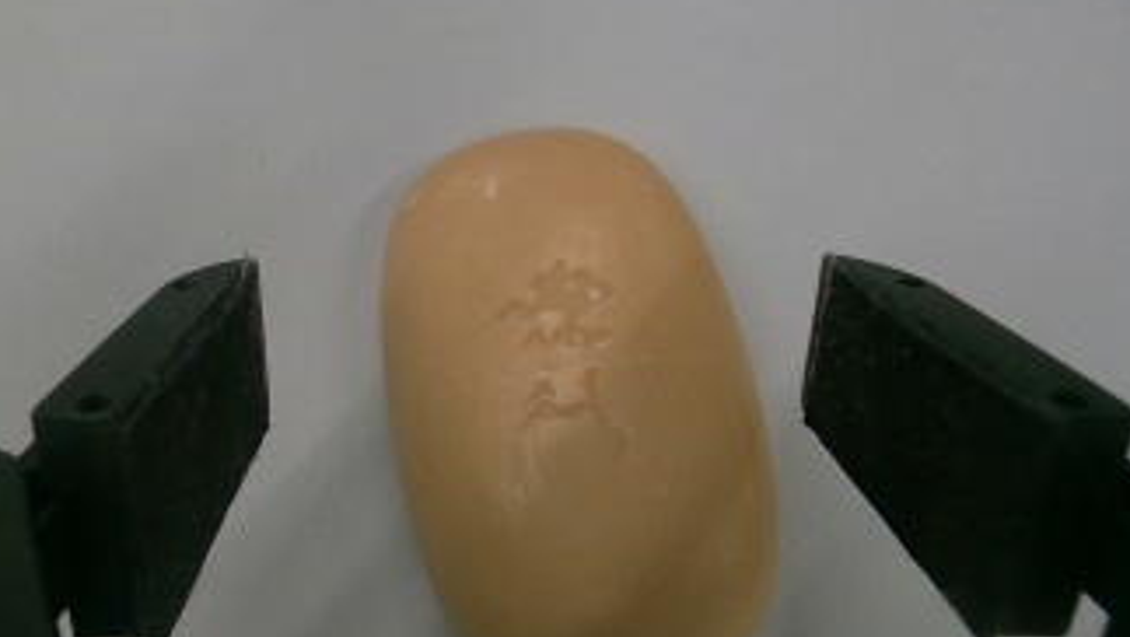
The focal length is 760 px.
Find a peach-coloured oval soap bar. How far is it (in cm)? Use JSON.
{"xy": [582, 400], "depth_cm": 11.3}
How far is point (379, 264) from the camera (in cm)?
14.9
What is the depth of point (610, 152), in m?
0.135
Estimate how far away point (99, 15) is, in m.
0.177
